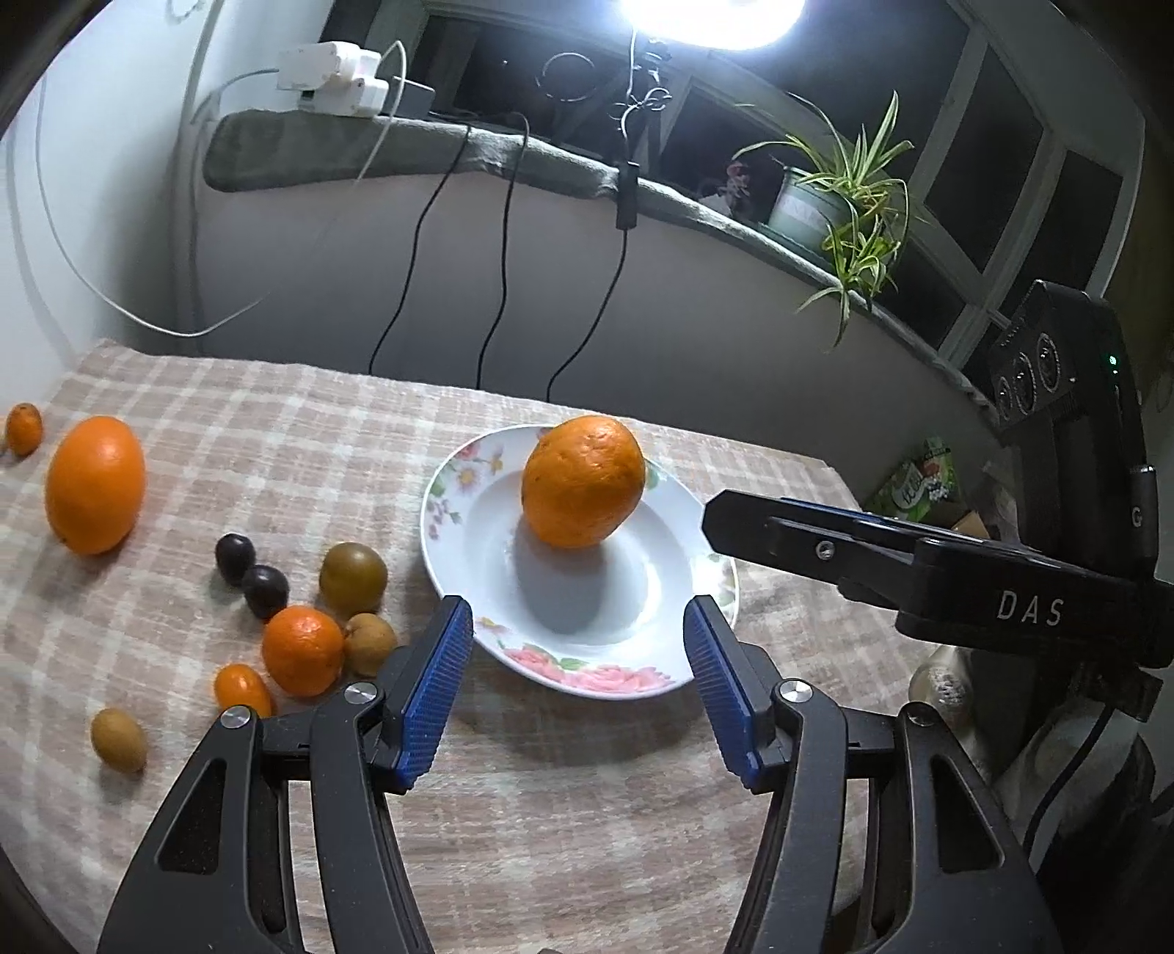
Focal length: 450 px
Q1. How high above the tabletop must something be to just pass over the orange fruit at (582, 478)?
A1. roughly 77 mm

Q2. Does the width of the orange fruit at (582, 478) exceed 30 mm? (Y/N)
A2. Y

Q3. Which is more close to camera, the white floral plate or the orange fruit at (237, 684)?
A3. the orange fruit

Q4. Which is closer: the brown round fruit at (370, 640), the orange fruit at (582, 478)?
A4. the brown round fruit

